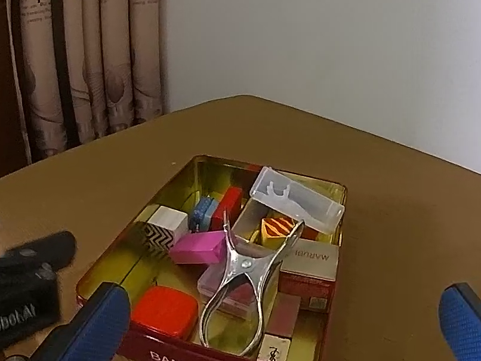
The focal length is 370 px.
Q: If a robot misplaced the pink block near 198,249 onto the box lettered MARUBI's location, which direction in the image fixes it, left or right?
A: left
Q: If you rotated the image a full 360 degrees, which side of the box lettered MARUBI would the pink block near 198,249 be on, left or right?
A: left
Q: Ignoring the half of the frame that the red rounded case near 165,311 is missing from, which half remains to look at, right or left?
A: left
